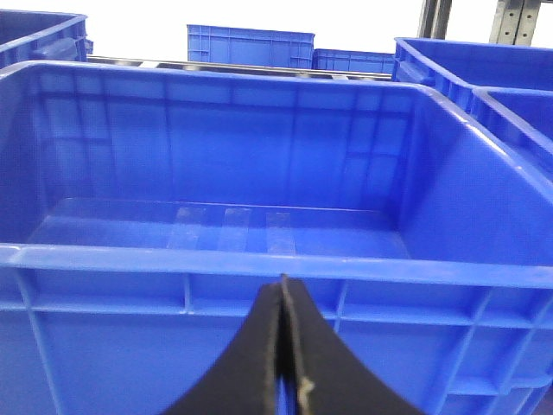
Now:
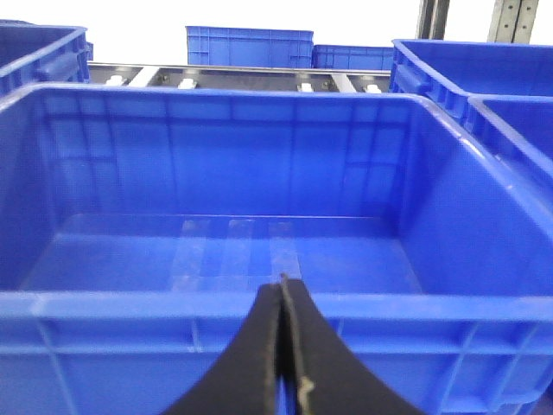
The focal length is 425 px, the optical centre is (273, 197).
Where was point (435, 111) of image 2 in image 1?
[440, 99]
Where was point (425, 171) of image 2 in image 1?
[429, 160]
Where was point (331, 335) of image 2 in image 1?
on the gripper
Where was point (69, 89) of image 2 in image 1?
[66, 66]
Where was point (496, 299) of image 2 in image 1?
[511, 266]
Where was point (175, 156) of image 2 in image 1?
[172, 140]
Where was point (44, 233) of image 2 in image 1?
[33, 214]
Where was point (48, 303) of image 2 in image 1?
[28, 253]
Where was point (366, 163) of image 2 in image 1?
[368, 154]
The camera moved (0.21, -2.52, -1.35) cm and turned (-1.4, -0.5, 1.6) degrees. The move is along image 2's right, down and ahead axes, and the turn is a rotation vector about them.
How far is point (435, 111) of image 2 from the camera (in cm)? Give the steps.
In image 1: (440, 99)
Lens distortion: small
With the camera's turn undone = (440, 99) rotated by (1.4, 0.5, -1.6) degrees = (442, 83)
Shift in y = 83 - 111 = -28 px
Pixels from centre = 83 - 197 = -114 px
Depth = (focal length * move down - pixels from centre * move ahead) / shift = (425 * (-2.52) - (-114) * (-1.35)) / (-28) = (-1071 - 153.9) / (-28) = -1224.9 / (-28) = 43.7 cm
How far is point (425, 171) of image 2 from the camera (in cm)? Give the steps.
In image 1: (429, 160)
Lens distortion: small
With the camera's turn undone = (429, 160) rotated by (1.4, 0.5, -1.6) degrees = (432, 145)
Shift in y = 145 - 171 = -26 px
Pixels from centre = 145 - 197 = -52 px
Depth = (focal length * move down - pixels from centre * move ahead) / shift = (425 * (-2.52) - (-52) * (-1.35)) / (-26) = (-1071 - 70.2) / (-26) = -1141.2 / (-26) = 43.9 cm
